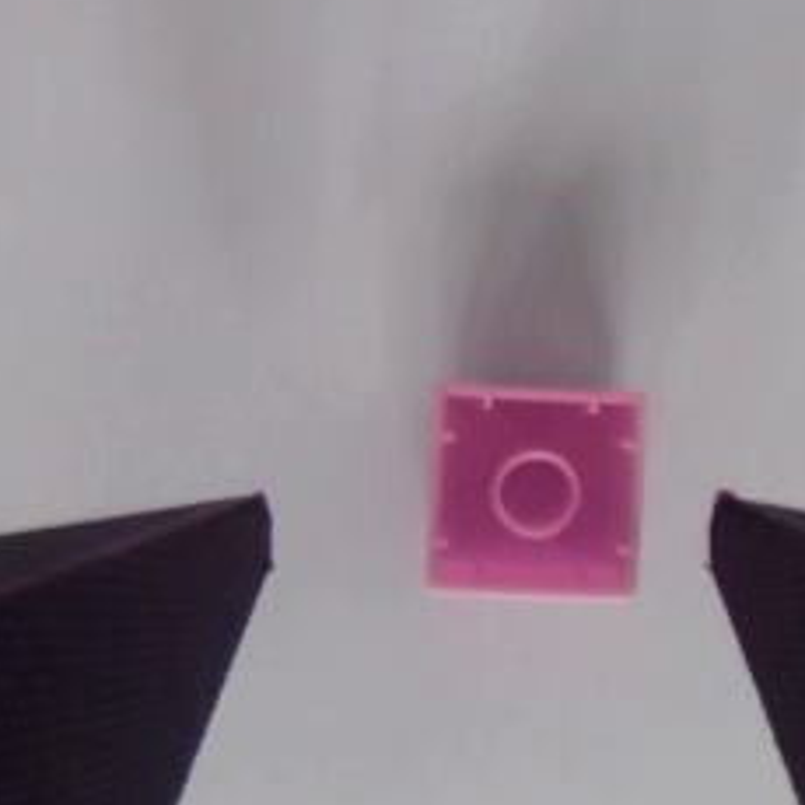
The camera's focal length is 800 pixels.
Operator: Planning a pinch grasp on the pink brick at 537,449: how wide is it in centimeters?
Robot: 3.0 cm.
